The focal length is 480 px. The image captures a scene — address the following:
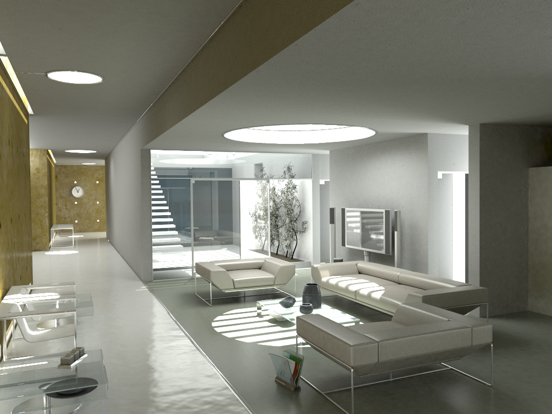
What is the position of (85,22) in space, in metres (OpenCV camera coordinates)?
(-1.69, -1.64, 4.26)

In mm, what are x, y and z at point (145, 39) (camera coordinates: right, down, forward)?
(-1293, -1661, 4729)

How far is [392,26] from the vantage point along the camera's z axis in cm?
273

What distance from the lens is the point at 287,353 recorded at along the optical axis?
448cm

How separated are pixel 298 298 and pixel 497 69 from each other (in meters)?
4.41

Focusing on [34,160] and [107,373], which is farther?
[34,160]

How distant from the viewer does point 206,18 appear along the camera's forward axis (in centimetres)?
420

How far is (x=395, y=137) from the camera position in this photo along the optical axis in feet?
26.6

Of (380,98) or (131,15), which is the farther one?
(380,98)

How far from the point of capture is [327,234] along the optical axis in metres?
11.6

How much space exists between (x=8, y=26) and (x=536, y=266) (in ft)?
23.5

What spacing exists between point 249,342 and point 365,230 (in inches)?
154

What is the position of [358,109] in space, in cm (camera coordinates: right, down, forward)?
(93, -110, 542)

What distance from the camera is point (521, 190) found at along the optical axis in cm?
694

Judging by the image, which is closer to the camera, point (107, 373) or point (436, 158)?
point (107, 373)

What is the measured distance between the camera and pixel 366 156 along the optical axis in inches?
360

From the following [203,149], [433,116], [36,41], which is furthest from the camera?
[203,149]

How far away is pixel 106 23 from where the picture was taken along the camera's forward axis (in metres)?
4.30

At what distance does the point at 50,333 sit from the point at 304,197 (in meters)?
7.56

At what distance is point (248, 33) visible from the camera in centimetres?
374

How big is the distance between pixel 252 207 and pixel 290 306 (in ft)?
14.5

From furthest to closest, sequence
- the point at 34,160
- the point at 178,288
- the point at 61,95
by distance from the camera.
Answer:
the point at 34,160 > the point at 178,288 > the point at 61,95

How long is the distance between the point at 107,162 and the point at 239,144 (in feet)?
37.0
